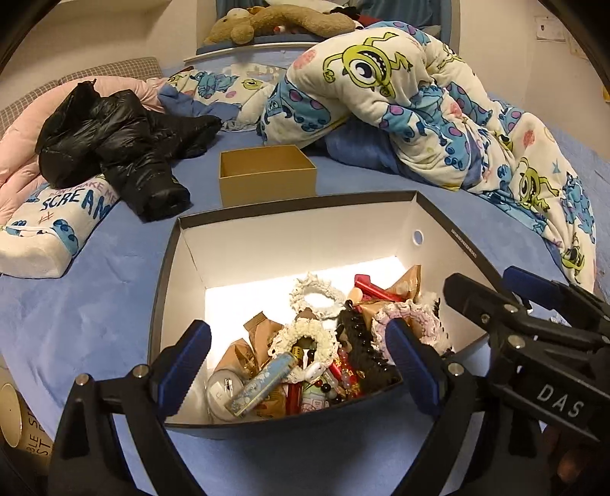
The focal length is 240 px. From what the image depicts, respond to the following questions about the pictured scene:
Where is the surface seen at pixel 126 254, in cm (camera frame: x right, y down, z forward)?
(-32.4, -0.2, 35.4)

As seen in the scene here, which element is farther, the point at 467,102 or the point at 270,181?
the point at 467,102

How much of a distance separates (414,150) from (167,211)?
627 millimetres

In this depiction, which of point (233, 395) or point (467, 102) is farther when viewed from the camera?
point (467, 102)

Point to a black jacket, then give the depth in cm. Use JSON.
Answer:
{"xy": [114, 141], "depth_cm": 40.5}

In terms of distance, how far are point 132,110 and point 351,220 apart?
63.4 cm

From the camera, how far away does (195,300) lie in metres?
0.253

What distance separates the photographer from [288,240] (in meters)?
0.285

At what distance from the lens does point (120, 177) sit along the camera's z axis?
45.1cm

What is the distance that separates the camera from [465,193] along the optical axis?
22.41 inches

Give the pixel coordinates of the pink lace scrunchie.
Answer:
(414,319)

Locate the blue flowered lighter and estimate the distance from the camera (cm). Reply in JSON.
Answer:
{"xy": [263, 384], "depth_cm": 18.0}

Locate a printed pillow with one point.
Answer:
(53, 225)

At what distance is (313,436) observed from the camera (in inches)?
6.97

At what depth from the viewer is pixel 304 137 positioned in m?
0.638

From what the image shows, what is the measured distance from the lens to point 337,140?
2.050 ft

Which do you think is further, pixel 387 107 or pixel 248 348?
pixel 387 107

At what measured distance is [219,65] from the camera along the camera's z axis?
96.0 centimetres

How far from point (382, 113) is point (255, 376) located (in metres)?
0.594

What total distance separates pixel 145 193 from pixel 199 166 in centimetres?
29.5

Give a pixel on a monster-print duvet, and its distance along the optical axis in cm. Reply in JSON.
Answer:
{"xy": [419, 111], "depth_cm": 51.5}

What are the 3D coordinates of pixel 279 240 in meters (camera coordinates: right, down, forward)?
(-0.023, -0.019, 0.281)

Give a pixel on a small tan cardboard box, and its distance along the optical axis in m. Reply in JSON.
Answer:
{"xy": [267, 174], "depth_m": 0.424}
